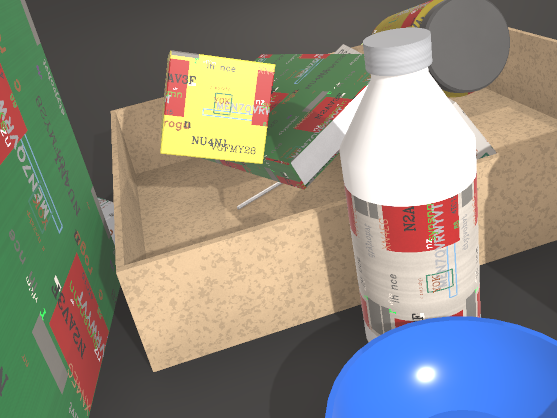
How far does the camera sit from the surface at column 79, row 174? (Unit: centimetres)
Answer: About 38.8 centimetres
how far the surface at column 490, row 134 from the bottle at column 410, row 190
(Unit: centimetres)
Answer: About 31.2 centimetres
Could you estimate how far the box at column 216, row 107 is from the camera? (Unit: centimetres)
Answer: About 37.1 centimetres
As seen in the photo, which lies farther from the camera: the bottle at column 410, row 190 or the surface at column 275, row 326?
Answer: The surface at column 275, row 326
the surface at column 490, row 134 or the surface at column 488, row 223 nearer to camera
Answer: The surface at column 488, row 223
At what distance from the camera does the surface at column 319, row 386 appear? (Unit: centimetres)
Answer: About 31.9 centimetres
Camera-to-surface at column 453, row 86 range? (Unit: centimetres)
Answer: About 46.2 centimetres
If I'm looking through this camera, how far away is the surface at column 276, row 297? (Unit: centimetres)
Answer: About 35.0 centimetres
